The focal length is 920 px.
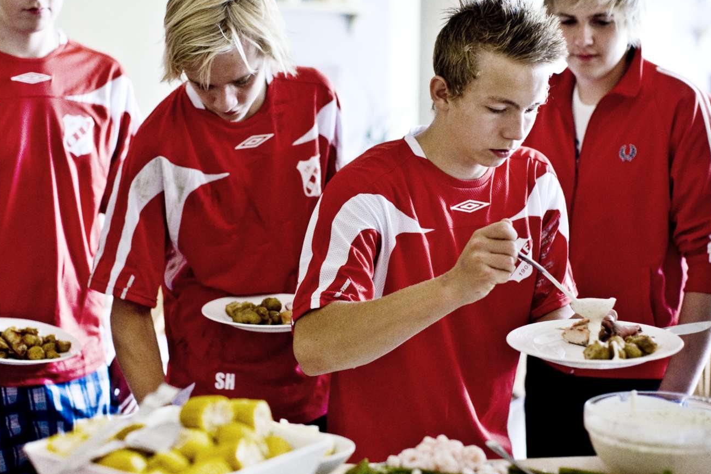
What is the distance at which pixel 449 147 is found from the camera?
175cm

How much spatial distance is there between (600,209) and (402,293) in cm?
77

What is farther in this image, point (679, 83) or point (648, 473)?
point (679, 83)

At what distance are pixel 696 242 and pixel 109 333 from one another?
5.49ft

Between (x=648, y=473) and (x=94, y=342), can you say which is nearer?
(x=648, y=473)

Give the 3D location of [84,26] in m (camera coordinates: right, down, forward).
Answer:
(-1.49, -1.16, 5.01)

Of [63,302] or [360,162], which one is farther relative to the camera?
[63,302]

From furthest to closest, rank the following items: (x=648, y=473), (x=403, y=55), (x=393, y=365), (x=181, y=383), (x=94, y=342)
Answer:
(x=403, y=55) > (x=94, y=342) > (x=181, y=383) > (x=393, y=365) > (x=648, y=473)

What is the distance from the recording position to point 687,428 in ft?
3.95

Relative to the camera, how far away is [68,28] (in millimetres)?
4970

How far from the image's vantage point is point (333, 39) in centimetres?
603

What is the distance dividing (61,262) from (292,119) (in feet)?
2.41

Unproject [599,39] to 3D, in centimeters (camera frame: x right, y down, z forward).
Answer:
(56, -45, 211)

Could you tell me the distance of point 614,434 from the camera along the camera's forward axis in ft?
4.06

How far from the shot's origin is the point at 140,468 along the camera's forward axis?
1.07m

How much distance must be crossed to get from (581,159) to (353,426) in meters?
0.88

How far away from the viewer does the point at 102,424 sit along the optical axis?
1.22 meters

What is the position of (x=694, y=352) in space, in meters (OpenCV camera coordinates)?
(0.77, 0.26, 2.09)

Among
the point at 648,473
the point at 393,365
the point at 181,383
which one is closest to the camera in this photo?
the point at 648,473

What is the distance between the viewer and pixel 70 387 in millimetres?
2359

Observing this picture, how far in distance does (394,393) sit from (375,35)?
15.7 ft

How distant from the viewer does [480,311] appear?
5.75ft

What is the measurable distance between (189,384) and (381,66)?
4532 millimetres
